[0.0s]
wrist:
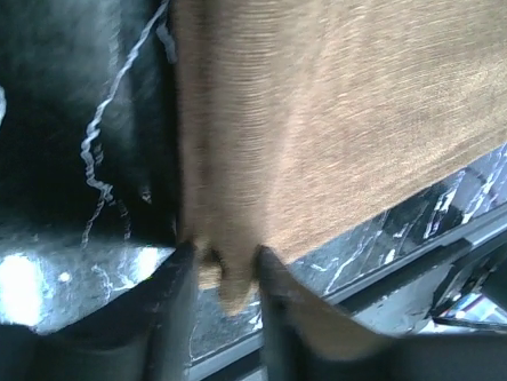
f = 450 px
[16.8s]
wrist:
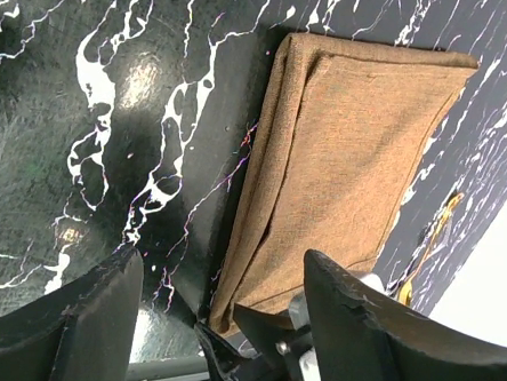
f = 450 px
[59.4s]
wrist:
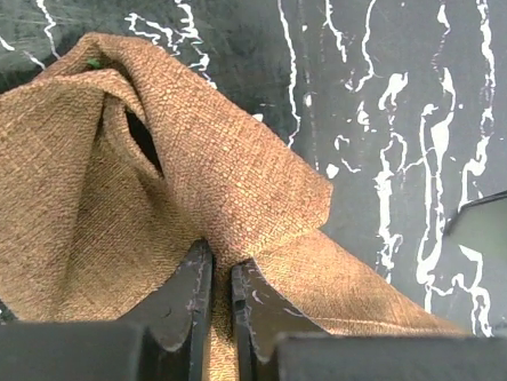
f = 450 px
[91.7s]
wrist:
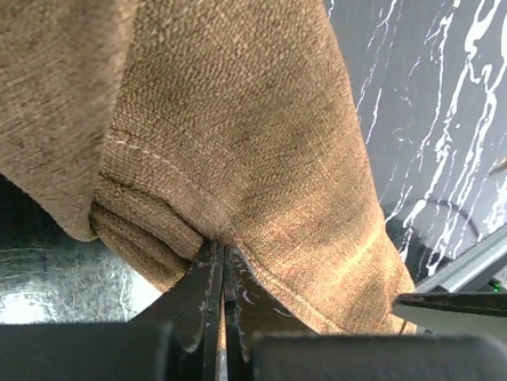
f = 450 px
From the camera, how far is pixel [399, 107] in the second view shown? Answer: 0.351 m
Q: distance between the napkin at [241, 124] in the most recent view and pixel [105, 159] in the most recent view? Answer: 0.038 m
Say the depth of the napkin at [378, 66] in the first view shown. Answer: 0.150 m
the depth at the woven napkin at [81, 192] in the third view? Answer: 0.126 m
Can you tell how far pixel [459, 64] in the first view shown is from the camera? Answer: 0.180 m
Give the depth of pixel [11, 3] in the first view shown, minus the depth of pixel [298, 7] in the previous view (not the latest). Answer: -0.103 m
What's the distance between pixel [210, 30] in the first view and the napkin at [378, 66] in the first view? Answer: 0.072 m
